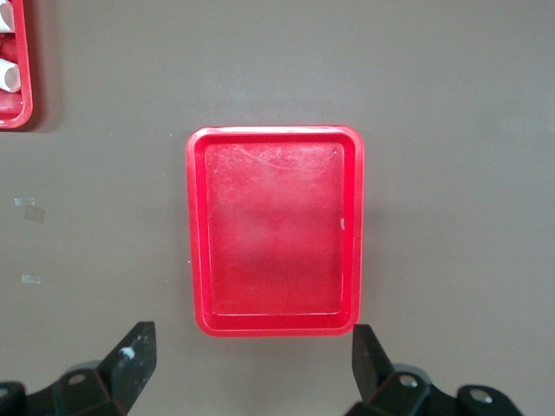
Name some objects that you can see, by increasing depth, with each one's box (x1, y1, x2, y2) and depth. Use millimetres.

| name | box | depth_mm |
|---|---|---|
| red plastic tray | [0, 0, 33, 129] | 505 |
| clear tape piece | [15, 198, 36, 206] | 539 |
| red plastic tray | [186, 126, 363, 336] | 543 |
| clear tape piece | [22, 275, 42, 284] | 560 |

